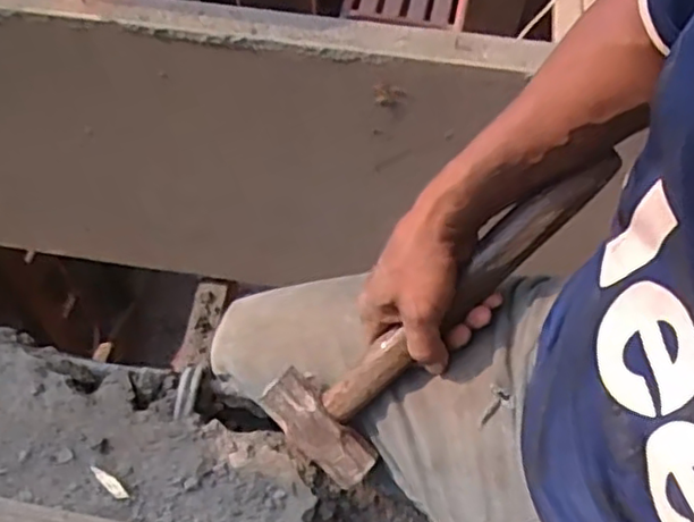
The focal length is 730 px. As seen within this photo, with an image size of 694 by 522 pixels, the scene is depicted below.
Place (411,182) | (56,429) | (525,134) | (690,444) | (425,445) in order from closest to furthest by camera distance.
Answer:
1. (690,444)
2. (525,134)
3. (425,445)
4. (56,429)
5. (411,182)

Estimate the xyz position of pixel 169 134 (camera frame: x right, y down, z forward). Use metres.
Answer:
(-0.226, -0.161, 0.937)

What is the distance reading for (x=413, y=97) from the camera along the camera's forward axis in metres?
0.817

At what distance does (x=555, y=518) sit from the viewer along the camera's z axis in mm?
393

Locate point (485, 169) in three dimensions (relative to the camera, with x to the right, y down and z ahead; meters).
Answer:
(0.092, -0.060, 0.486)

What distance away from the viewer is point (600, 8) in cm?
45.7

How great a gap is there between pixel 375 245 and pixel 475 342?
17.16 inches

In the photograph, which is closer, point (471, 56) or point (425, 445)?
point (425, 445)

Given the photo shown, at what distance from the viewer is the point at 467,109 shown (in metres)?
0.809

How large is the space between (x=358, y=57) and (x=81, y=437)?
0.476 meters

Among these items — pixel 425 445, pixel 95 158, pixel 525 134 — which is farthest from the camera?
pixel 95 158

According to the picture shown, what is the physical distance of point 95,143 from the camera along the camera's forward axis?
967 mm

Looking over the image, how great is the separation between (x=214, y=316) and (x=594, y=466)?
31.88 inches

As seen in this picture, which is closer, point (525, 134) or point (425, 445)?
point (525, 134)

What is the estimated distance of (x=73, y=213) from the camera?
105.7cm

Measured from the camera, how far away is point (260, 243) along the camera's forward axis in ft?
3.435

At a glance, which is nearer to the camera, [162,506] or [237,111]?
[162,506]

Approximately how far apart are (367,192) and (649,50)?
19.88 inches

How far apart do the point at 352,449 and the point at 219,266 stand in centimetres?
58.6

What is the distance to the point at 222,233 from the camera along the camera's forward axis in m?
1.046

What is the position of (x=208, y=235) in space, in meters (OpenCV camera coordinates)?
(-0.198, -0.036, 1.046)

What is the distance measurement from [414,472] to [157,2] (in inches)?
23.91

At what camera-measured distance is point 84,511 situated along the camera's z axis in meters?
0.569
